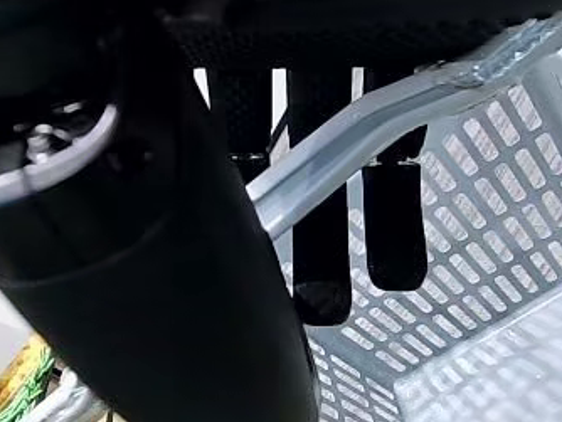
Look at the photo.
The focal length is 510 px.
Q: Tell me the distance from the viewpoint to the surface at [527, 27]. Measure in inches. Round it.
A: 4 inches.
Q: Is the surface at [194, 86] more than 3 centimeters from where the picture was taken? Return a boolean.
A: true
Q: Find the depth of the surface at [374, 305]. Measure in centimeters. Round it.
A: It's 41 centimeters away.
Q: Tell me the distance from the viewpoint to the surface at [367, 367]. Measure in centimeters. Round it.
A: Roughly 43 centimeters from the viewpoint.
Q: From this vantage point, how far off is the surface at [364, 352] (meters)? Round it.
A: The surface at [364, 352] sits about 0.43 meters away.
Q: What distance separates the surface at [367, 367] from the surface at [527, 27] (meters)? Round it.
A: About 0.37 meters apart.
